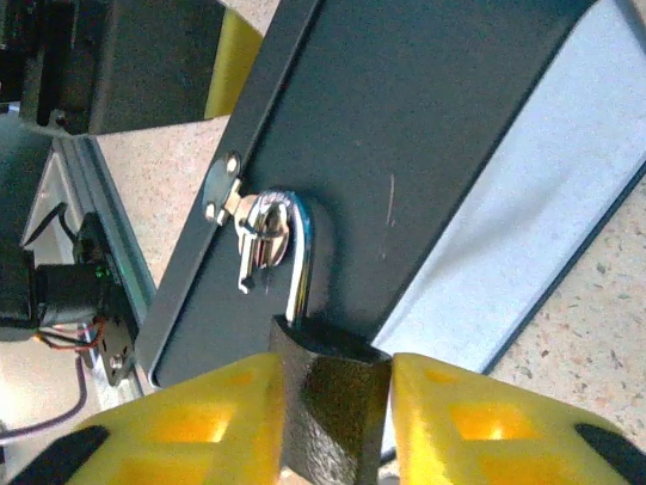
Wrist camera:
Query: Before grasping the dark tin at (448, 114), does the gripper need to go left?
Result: Nope.
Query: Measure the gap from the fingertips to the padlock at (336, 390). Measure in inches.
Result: From the fingertips, the distance to the padlock at (336, 390) comes to 0.3in.
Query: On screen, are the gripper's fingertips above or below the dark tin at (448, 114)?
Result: In the photo, the gripper's fingertips are below the dark tin at (448, 114).
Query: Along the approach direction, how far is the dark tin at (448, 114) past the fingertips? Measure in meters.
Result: Only counting the approach direction, the dark tin at (448, 114) is forward of the fingertip plane by 0.022m.
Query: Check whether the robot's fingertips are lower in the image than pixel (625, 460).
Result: Nope.
